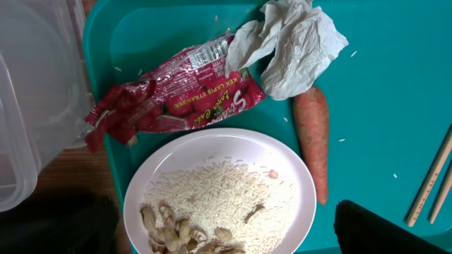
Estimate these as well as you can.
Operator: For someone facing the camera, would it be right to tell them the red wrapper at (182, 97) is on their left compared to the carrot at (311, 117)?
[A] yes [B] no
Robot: B
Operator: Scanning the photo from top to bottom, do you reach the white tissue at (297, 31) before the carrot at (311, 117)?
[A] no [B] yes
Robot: B
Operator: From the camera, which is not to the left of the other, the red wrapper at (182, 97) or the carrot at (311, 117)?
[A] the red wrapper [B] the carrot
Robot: B
